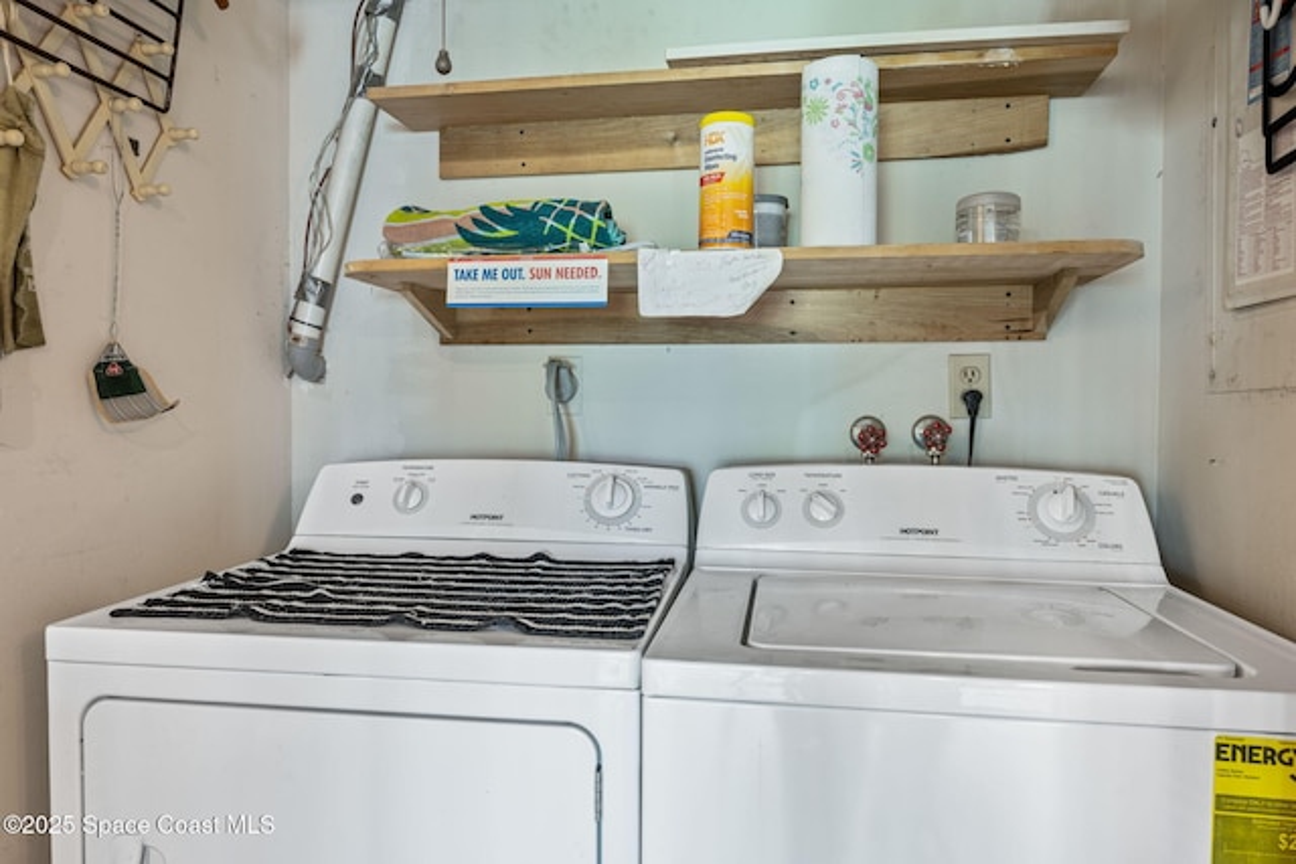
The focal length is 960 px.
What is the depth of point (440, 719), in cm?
104.0
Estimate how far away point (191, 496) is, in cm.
151.4
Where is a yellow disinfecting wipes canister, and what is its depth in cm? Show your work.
Location: (725, 181)
Opposite edges: (723, 247), (730, 112)
Size in pixels = √((730 − 723)² + (247 − 112)²) = 135 px
Physical size ≈ 19.3 cm
Depth = focal length × physical size / size in pixels = 960 × 19.3 / 135 = 137.2 cm
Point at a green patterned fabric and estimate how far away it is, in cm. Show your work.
Location: (503, 229)
Opposite edges: (383, 233), (616, 225)
Size in pixels = √((616 − 383)² + (233 − 225)²) = 233 px
Physical size ≈ 34.6 cm
Depth = focal length × physical size / size in pixels = 960 × 34.6 / 233 = 142.6 cm
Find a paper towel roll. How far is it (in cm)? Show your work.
Location: (839, 152)
Opposite edges: (837, 245), (841, 55)
Size in pixels = √((841 − 837)² + (245 − 55)²) = 190 px
Physical size ≈ 27.1 cm
Depth = focal length × physical size / size in pixels = 960 × 27.1 / 190 = 136.9 cm
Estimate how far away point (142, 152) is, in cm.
139.9
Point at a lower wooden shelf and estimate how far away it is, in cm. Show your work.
Location: (802, 296)
Opposite edges: (353, 278), (1137, 260)
Size in pixels = √((1137 − 353)² + (278 − 260)²) = 784 px
Physical size ≈ 128.3 cm
Depth = focal length × physical size / size in pixels = 960 × 128.3 / 784 = 157.1 cm
